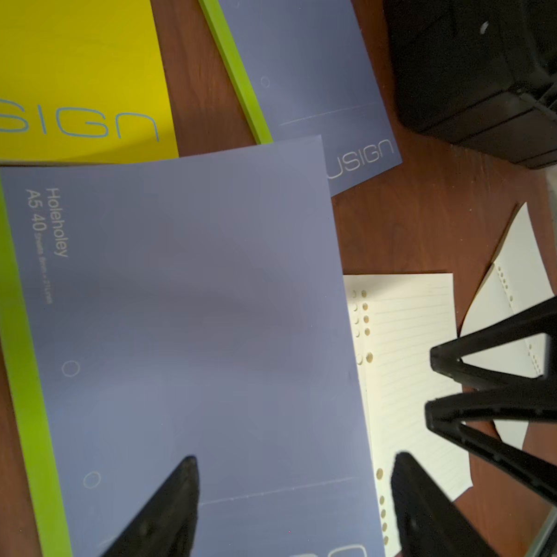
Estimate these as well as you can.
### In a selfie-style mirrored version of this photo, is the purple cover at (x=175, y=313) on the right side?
Yes

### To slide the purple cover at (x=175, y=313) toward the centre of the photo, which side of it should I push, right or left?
Left

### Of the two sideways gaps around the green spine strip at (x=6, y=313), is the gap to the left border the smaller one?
Yes

